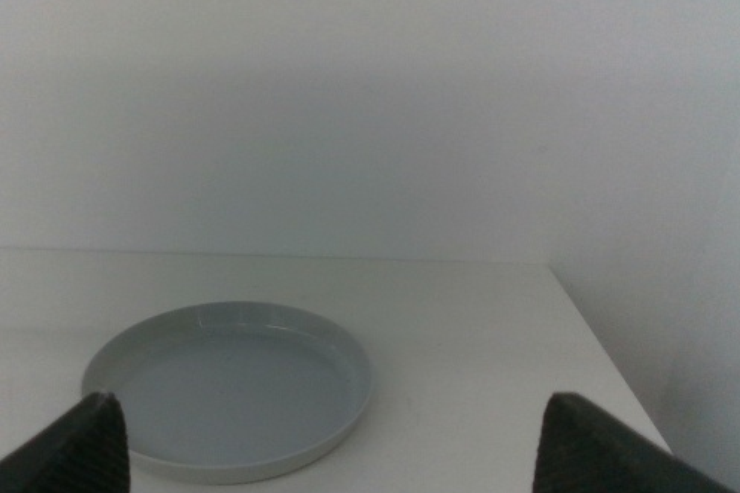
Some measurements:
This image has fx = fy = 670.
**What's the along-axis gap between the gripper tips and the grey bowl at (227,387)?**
29.5 centimeters

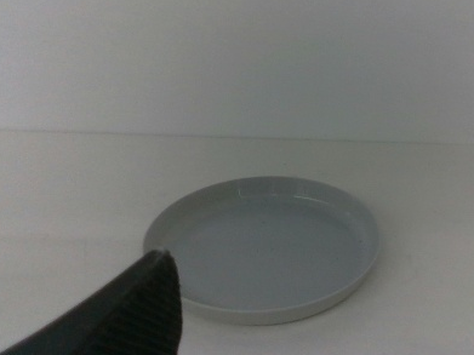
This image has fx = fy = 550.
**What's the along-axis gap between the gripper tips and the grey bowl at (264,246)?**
29.5 centimeters

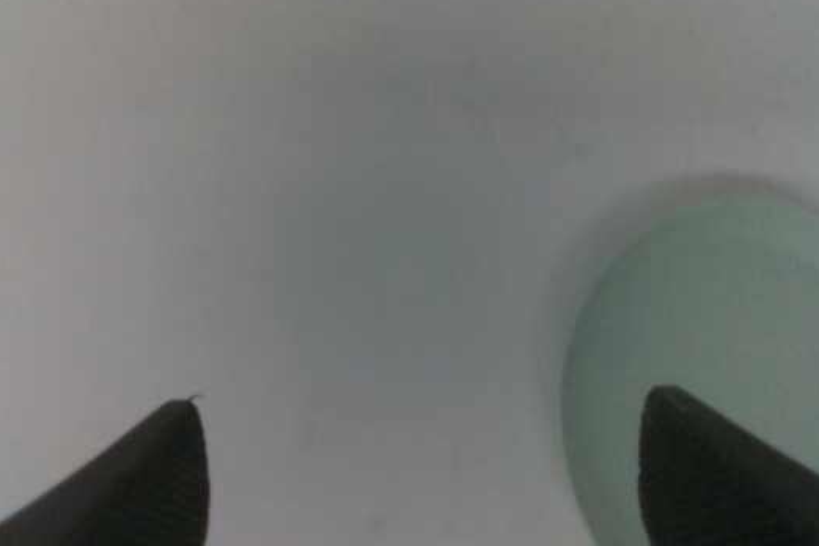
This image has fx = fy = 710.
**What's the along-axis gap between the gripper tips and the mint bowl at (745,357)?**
17.0 centimeters

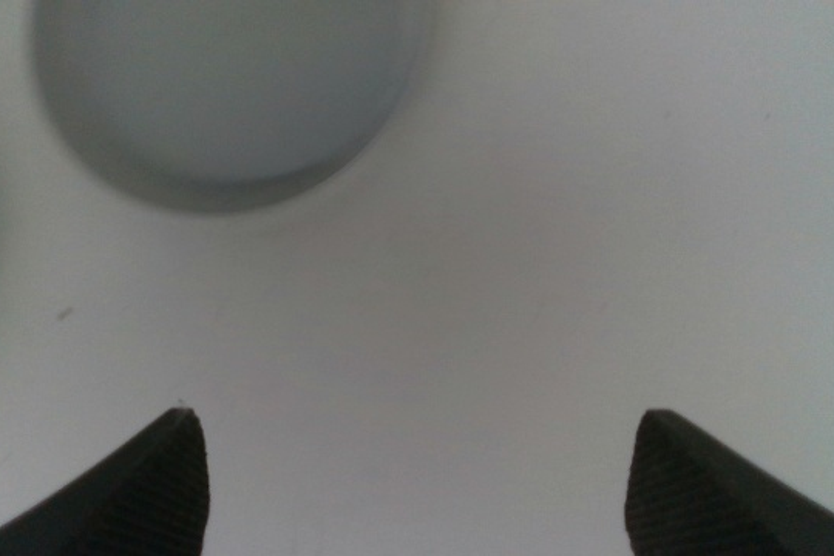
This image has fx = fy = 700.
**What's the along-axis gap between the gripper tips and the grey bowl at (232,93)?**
23.4 centimeters

